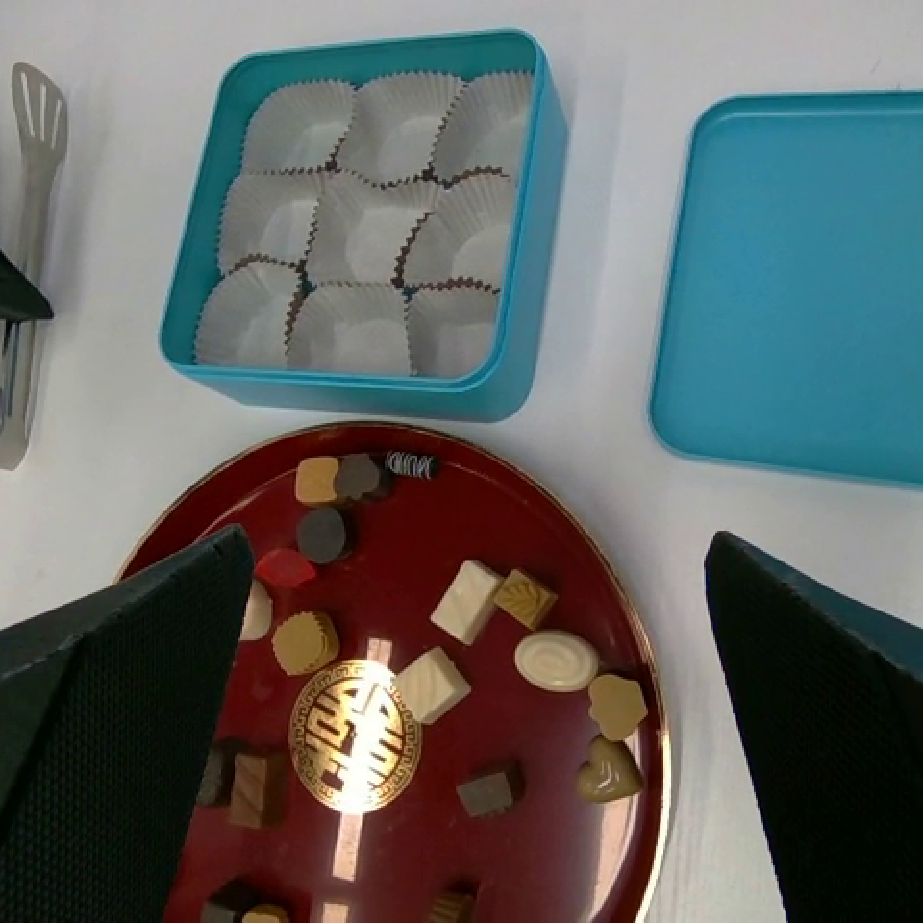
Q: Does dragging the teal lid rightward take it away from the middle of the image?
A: Yes
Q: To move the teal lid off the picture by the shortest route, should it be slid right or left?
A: Right
